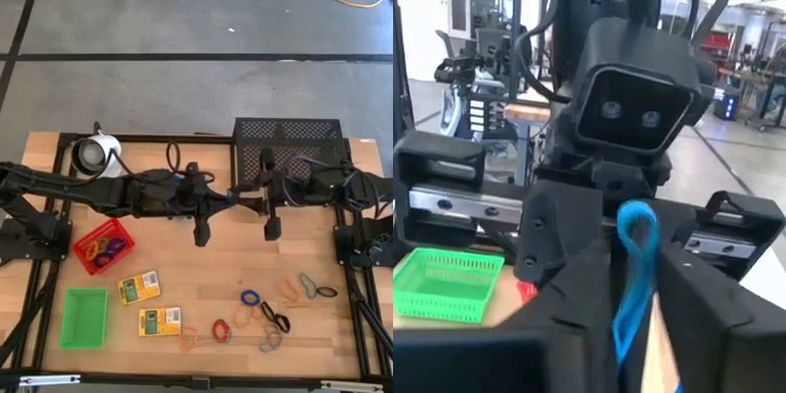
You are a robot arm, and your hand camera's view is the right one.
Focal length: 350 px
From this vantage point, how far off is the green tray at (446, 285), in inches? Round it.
Roughly 24 inches.

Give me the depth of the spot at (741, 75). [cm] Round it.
Its depth is about 557 centimetres.

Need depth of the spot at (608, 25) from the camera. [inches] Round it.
The camera is 6 inches from the spot at (608, 25).

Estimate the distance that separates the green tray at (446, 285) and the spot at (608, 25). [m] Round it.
About 0.57 metres apart.

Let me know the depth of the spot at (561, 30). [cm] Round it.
Maybe 20 centimetres.

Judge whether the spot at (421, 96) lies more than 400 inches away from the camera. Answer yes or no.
No

